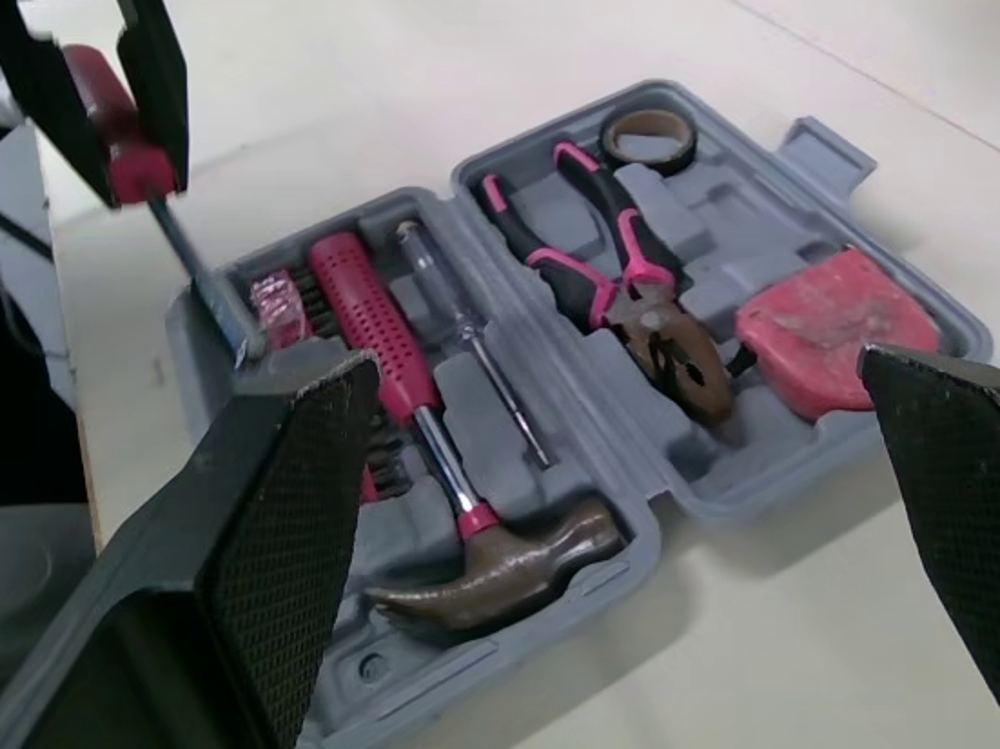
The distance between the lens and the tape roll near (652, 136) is 13.0in.
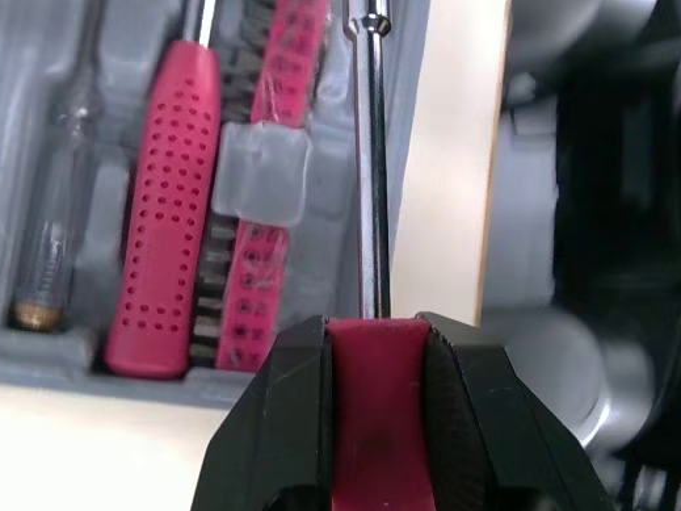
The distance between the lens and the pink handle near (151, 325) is 5.9in.
